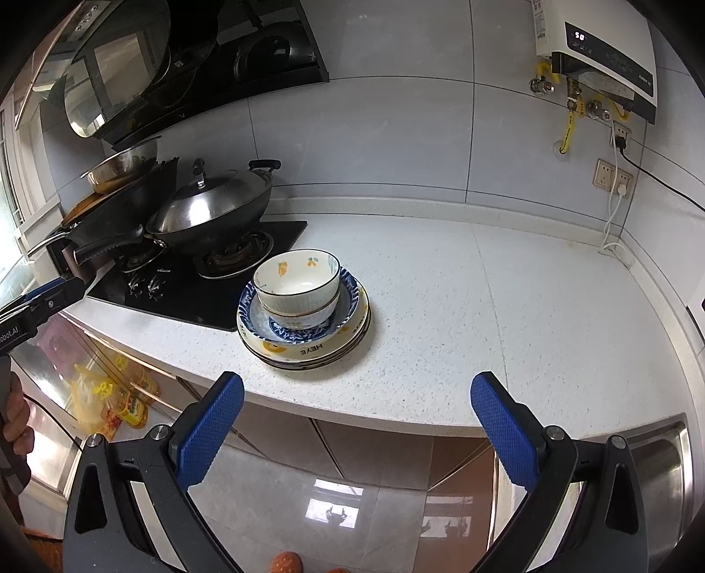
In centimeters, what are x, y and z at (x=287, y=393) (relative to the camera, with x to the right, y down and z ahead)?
(-8.8, 12.7, 33.4)

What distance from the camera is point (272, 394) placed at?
334 mm

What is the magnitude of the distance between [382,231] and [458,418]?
1.502 feet

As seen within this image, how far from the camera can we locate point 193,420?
71 millimetres

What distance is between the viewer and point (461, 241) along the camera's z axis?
1.905ft

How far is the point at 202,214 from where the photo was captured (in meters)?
0.424

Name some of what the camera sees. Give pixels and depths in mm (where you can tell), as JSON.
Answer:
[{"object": "steel sink", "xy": [661, 467]}, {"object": "blue-patterned deep plate", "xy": [350, 300], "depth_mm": 361}]

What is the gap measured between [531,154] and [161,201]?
3.126ft

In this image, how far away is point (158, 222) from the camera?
17.65 inches

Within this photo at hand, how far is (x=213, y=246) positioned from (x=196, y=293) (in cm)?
10.7

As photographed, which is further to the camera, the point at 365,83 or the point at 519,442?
the point at 365,83

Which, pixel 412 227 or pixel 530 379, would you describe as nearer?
pixel 530 379

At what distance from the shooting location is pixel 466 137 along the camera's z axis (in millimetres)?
521

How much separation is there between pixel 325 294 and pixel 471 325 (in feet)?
0.793

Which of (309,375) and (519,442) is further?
(309,375)

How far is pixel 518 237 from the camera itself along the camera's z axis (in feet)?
1.938

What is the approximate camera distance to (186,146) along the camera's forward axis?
0.649m

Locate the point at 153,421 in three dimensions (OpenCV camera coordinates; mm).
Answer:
(-1040, 643, 1009)
